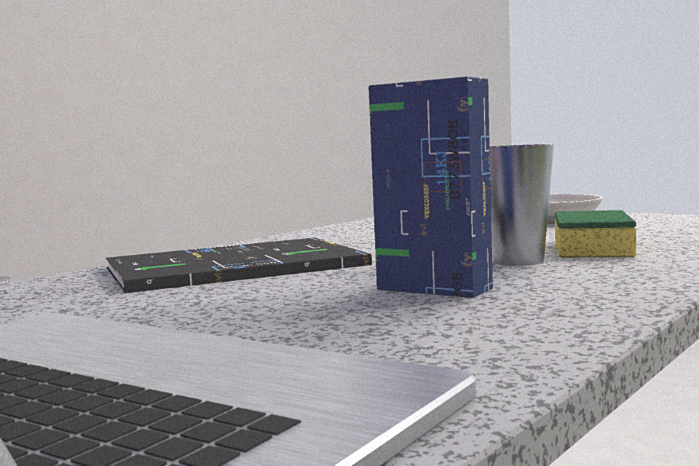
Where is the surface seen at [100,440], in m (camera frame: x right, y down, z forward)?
(-0.100, 0.083, 0.310)

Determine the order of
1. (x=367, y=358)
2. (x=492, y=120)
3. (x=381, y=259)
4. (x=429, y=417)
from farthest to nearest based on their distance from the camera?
(x=492, y=120)
(x=381, y=259)
(x=367, y=358)
(x=429, y=417)

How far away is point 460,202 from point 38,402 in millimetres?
347

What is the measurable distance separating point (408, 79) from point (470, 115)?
476.4cm

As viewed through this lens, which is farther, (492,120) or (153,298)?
(492,120)

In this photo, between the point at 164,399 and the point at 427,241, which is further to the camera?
the point at 427,241

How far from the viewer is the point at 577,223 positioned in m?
0.765

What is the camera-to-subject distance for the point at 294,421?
0.320m

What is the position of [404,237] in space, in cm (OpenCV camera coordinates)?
(4.5, 0.3, 63.1)

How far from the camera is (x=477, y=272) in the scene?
0.607 meters

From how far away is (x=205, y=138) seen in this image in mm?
4165

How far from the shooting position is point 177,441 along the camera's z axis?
0.996ft

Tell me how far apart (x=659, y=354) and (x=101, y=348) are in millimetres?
345

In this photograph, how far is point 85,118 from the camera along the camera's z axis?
369.6 cm

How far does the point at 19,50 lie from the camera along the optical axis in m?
3.465

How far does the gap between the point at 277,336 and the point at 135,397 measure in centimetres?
16.3

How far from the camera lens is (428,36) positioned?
211.13 inches
